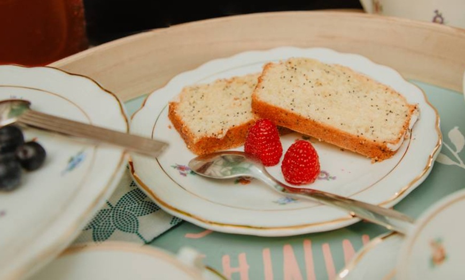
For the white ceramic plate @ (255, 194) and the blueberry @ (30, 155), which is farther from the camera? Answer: The white ceramic plate is further away.
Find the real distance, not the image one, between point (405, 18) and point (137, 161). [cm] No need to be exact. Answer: The distance is about 23 cm.
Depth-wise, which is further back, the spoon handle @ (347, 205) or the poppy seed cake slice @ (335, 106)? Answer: Farther: the poppy seed cake slice
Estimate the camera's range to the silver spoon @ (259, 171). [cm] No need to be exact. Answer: Maybe 45 cm.
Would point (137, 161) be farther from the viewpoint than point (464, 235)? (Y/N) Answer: Y.
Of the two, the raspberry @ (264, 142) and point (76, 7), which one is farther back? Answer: I'd go with point (76, 7).
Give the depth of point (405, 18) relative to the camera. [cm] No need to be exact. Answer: I'd say 55 cm.
